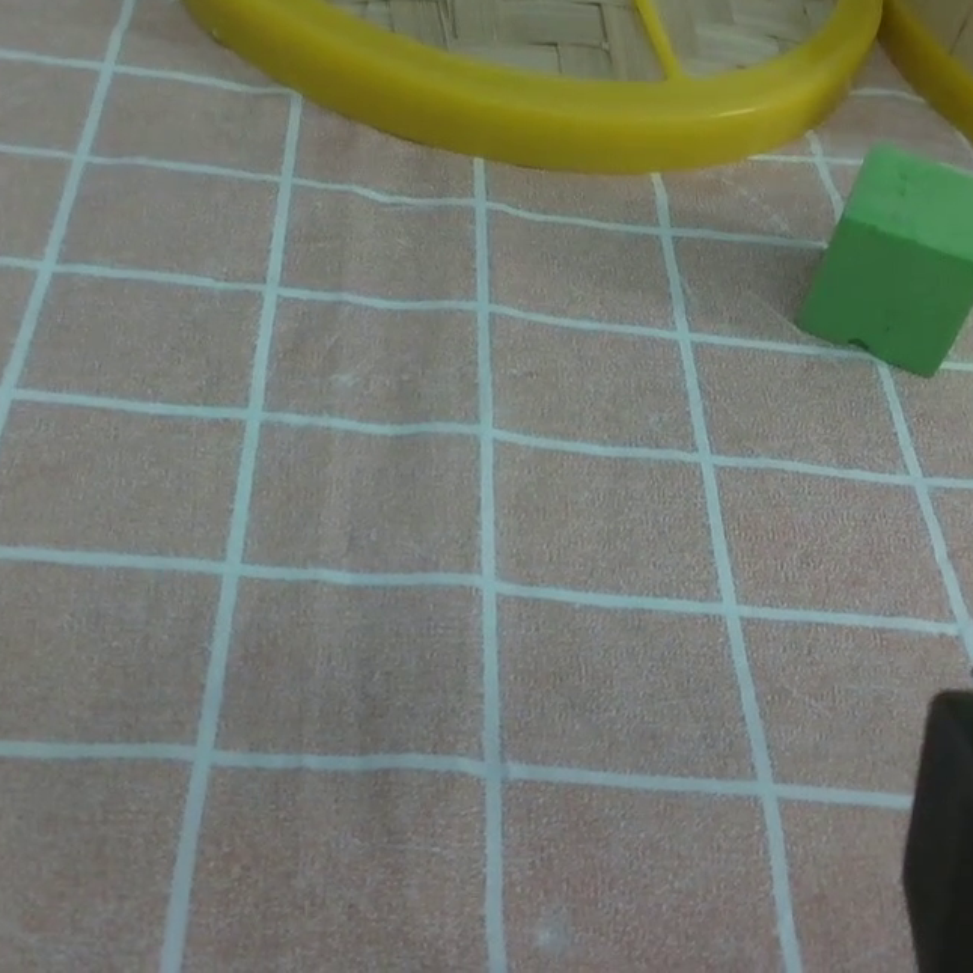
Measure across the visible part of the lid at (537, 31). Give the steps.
Physical size: about 21.0 cm
Opposite edges: (205, 31), (875, 31)
Size in pixels = 875 - 205 = 670 px
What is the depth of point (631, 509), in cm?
29.8
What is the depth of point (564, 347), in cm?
33.3
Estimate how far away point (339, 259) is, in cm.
34.2
